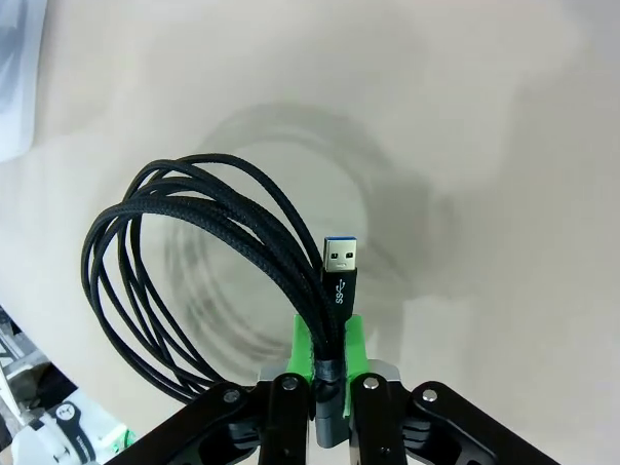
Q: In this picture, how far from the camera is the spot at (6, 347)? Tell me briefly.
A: 53.7 inches from the camera.
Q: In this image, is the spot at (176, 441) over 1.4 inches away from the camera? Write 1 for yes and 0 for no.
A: 1
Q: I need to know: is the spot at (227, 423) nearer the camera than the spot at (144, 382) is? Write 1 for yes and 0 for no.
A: 1
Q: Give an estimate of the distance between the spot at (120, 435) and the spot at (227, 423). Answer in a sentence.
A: I'd say 25.7 inches.
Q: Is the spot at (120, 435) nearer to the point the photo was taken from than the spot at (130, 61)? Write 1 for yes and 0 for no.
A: 0
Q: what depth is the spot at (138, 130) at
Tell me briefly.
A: Maybe 8.7 inches.
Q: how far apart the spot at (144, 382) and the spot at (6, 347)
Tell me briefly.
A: Just about 71.5 inches.
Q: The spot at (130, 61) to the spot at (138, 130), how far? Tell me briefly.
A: Around 2.0 inches.
